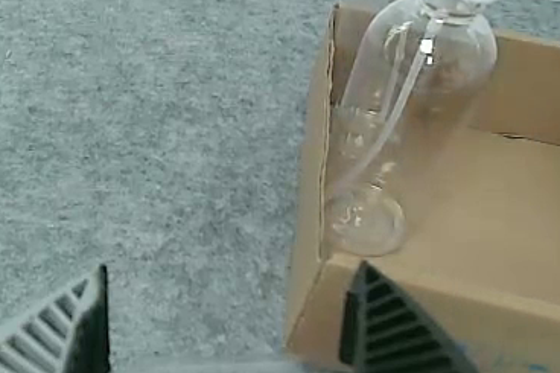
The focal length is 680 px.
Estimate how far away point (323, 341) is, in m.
0.222
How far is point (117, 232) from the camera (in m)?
0.266
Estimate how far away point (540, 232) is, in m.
0.290
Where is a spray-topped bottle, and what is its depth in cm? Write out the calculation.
Location: (425, 58)
Edges: (378, 13), (492, 68)
Apparent span = sqrt((492 - 378)**2 + (68 - 13)**2) = 127 px
True span ~ 4.0 cm
Distance from the camera = focal length * true span / apparent span = 680 * 4.0 / 127 = 21.4 cm
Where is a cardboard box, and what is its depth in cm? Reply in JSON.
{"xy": [544, 261], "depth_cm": 27.8}
